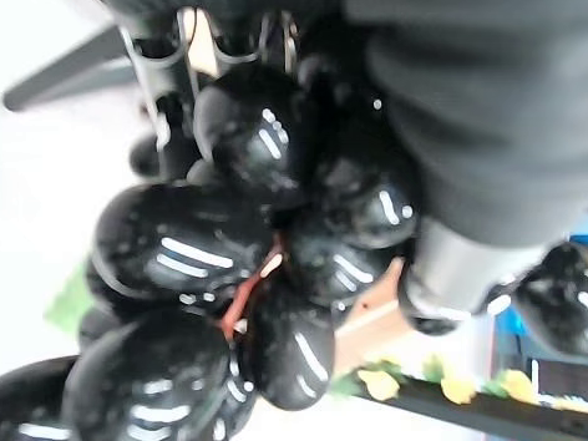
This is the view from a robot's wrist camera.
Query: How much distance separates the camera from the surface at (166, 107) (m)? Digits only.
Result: 0.129
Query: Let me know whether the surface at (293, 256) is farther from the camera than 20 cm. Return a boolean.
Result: False
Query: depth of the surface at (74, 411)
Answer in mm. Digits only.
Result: 67
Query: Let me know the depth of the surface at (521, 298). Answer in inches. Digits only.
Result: 4.0
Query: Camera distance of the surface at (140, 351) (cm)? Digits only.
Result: 6.8
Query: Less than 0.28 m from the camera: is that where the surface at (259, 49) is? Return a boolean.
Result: True
